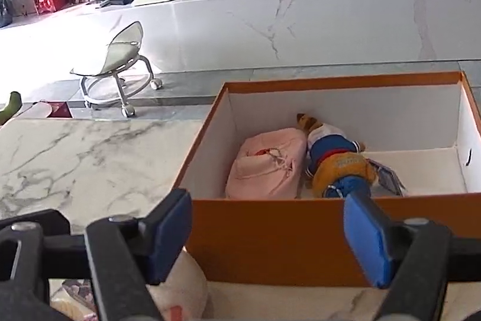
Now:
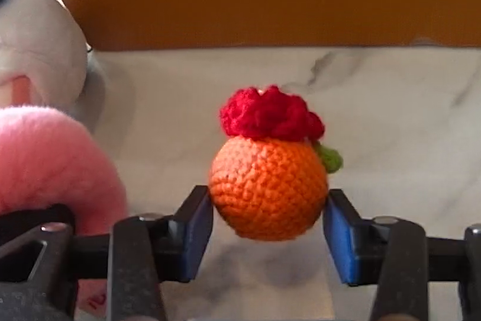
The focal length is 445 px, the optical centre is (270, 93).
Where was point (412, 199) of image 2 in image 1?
out of view
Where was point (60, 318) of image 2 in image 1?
on the gripper
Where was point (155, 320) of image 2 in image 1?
on the gripper
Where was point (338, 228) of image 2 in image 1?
on the gripper
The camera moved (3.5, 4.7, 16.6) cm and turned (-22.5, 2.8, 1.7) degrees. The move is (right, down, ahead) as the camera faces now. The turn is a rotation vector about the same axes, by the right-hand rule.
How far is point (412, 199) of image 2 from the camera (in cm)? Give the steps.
Match in image 1: out of view, so can't triangulate
Estimated depth ≈ 20.4 cm
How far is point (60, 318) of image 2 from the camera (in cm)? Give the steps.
Match in image 1: it moves with the camera, so can't triangulate
Estimated depth ≈ 5.5 cm
